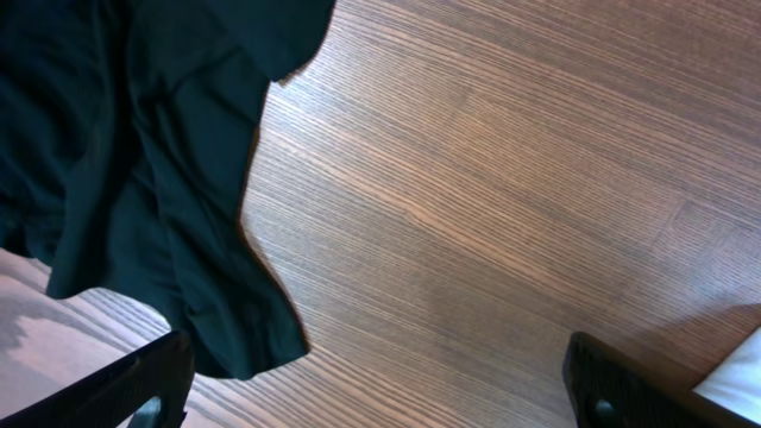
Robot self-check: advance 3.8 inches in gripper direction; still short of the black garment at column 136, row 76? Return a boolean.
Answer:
True
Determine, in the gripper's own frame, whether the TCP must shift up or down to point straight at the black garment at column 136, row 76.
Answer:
You'd move up.
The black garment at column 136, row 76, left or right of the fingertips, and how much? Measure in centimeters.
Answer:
Looks like 16.8 centimeters left.
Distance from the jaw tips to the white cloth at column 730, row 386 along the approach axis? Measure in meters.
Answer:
Roughly 0.123 meters.
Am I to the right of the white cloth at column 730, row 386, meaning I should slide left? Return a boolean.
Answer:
False
